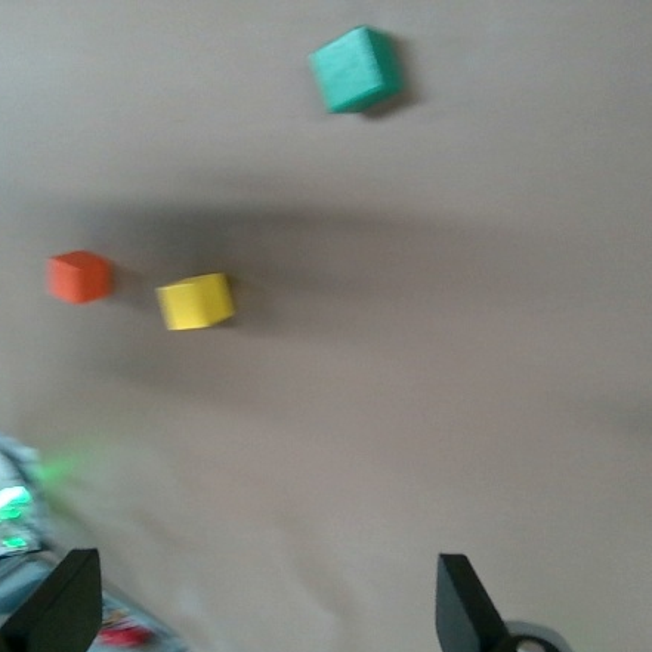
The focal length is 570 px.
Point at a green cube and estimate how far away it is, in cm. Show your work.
Position in the image: (357, 70)
Opposite edges: (318, 85), (394, 55)
Span in the image = sqrt((394 - 318)**2 + (85 - 55)**2) = 82 px
Physical span ~ 6.7 cm
Distance from the camera = focal length * physical span / span in the image = 570 * 6.7 / 82 = 46.6 cm
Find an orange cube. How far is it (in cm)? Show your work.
Position in the image: (77, 274)
Opposite edges: (48, 277), (111, 277)
Span in the image = 111 - 48 = 63 px
Physical span ~ 7.5 cm
Distance from the camera = focal length * physical span / span in the image = 570 * 7.5 / 63 = 67.9 cm
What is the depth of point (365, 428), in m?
0.614
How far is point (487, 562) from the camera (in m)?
0.600
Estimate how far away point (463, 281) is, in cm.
50.8
